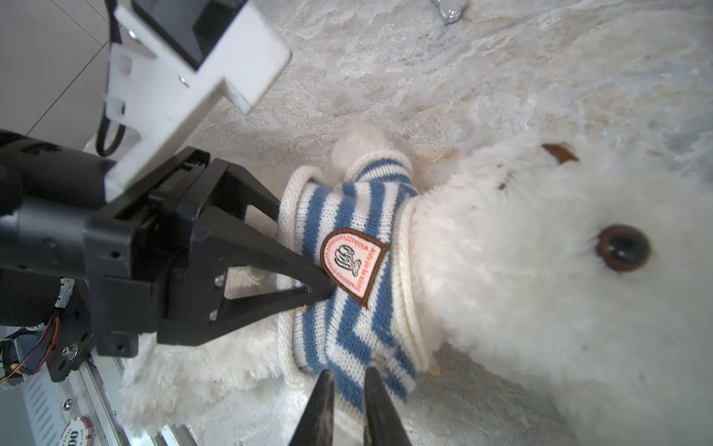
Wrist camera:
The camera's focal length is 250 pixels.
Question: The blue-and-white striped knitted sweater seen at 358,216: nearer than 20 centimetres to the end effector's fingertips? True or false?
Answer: True.

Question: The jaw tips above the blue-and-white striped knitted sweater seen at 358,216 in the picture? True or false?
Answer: False.

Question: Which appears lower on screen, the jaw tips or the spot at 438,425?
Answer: The spot at 438,425.

